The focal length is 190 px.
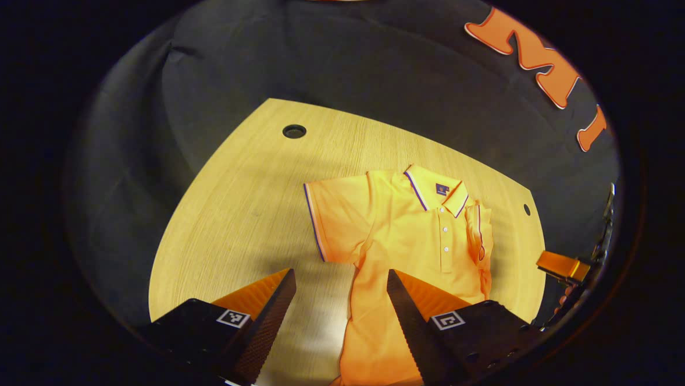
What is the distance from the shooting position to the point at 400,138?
476 millimetres

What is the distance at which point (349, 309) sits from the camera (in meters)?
0.216

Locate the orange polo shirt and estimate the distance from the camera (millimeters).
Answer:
[411, 243], 296 millimeters

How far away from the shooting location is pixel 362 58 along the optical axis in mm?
316

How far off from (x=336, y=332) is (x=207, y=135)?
66.9 cm

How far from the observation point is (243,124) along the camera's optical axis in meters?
0.385

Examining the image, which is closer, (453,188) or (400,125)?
(453,188)

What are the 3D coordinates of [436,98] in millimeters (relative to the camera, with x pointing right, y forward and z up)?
(236, 364, 267)

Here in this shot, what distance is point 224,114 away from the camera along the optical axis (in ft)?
1.396

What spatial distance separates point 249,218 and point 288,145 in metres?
0.197

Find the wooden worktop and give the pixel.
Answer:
(243, 213)

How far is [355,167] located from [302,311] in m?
0.311

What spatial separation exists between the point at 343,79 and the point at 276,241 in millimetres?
434

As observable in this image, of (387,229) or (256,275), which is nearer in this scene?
(256,275)

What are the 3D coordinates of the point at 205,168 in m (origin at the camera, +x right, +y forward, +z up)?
(-0.271, 0.293, 0.055)

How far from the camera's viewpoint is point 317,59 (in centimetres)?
33.4

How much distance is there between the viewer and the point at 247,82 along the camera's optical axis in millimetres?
357

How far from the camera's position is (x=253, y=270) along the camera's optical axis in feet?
0.721

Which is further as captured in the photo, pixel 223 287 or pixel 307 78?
pixel 307 78
